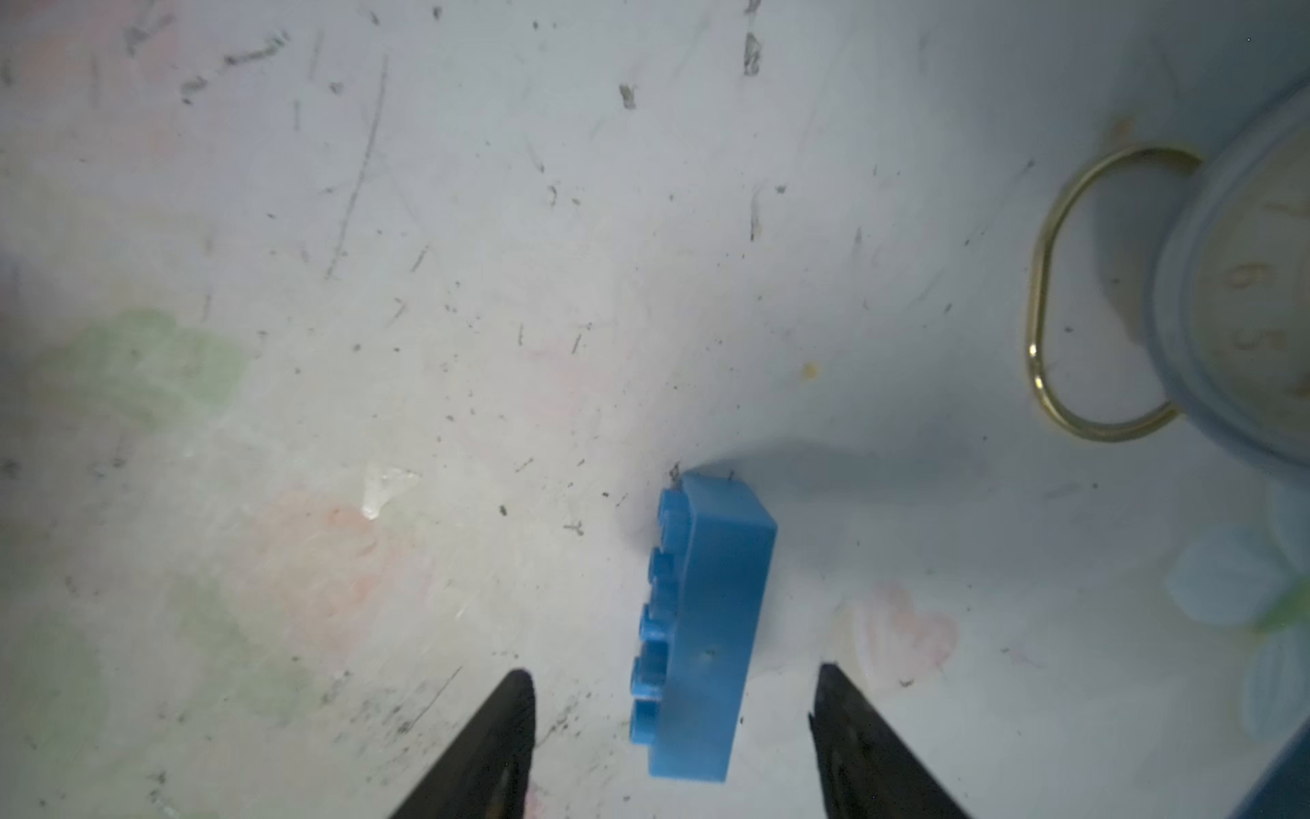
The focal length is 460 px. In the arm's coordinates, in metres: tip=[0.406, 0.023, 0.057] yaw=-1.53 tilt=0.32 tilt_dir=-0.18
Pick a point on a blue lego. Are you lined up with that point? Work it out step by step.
Blue lego: at (708, 623)
Where the gripper would land: (653, 637)
Offset right in the picture: about 0.012 m
Offset up in the picture: about 0.007 m
Picture right, in the arm's axes = (cos(yaw), sin(yaw)) = (cos(-1.53), sin(-1.53)) = (0.041, -0.999)
Picture up, in the arm's axes = (-sin(yaw), cos(yaw)) = (0.999, 0.041)
Move = offset right * picture right + offset up * picture up = 0.012 * (0.041, -0.999) + 0.007 * (0.999, 0.041) = (0.007, -0.012) m
Target = tip + move = (0.406, 0.023) + (0.007, -0.012) = (0.413, 0.011) m
Distance to move = sqrt(0.007^2 + (-0.012)^2) = 0.014 m
Lined up (within 0.02 m)? 0.014 < 0.02, so yes
